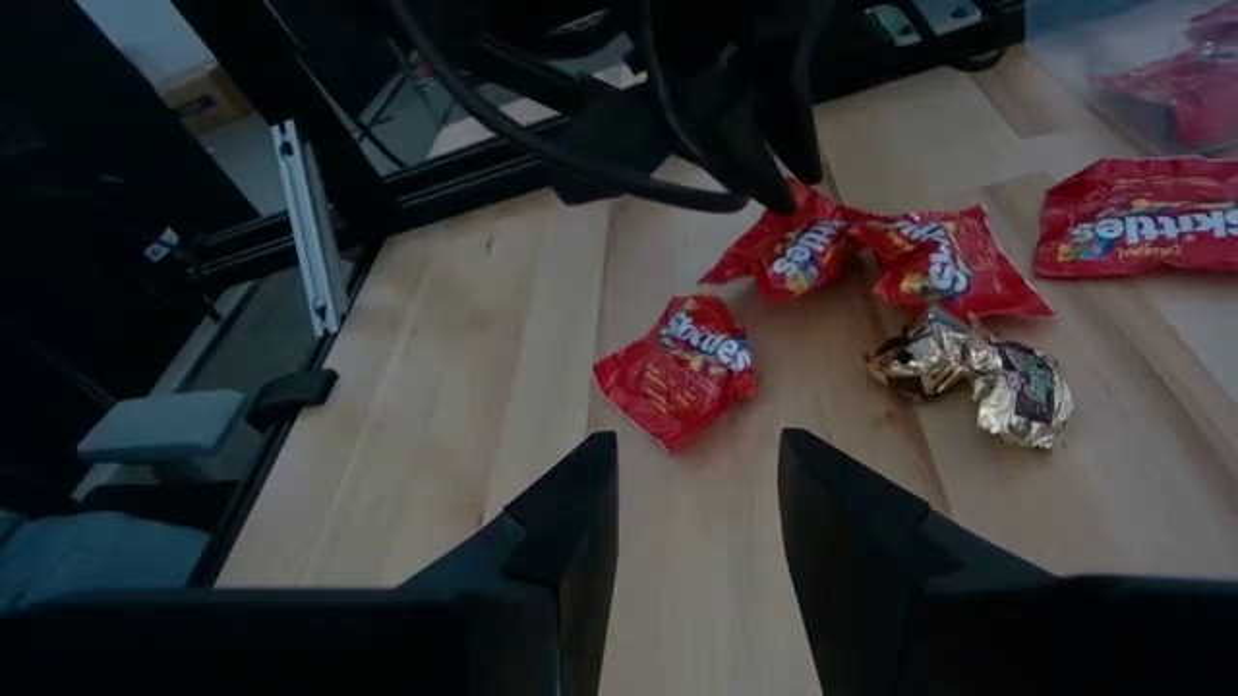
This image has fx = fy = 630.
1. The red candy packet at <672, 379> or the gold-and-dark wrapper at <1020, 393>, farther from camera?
red candy packet
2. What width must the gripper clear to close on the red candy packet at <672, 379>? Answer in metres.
0.065
